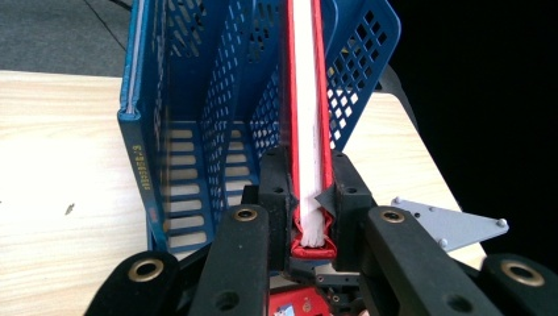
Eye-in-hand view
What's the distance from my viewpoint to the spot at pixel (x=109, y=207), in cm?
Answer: 36.2
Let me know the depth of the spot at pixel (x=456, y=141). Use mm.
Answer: 1271
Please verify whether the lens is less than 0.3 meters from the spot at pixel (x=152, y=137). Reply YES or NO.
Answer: YES.
